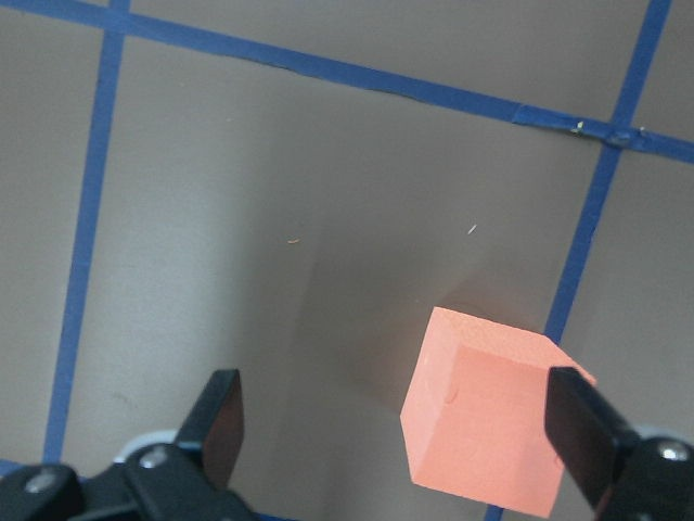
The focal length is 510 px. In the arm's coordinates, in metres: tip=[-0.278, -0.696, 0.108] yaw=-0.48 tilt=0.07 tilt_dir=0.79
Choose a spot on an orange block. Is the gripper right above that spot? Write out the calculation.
Orange block: at (478, 445)
Spot straight below the gripper: (379, 309)
Error right in the picture ≈ 0.037 m
Error up in the picture ≈ -0.043 m
Picture right, in the arm's axes = (cos(yaw), sin(yaw)) = (cos(-0.48), sin(-0.48)) = (0.887, -0.462)
Picture up, in the arm's axes = (-sin(yaw), cos(yaw)) = (0.462, 0.887)
Move = error right × picture right + error up × picture up = 0.037 × (0.887, -0.462) + (-0.043) × (0.462, 0.887) = (0.013, -0.055) m
New position = tip + move = (-0.278, -0.696) + (0.013, -0.055) = (-0.265, -0.751) m
Distance to move = √(0.013² + (-0.055)²) = 0.057 m
Lined up (within 0.02 m)? 0.057 ≥ 0.02, so no
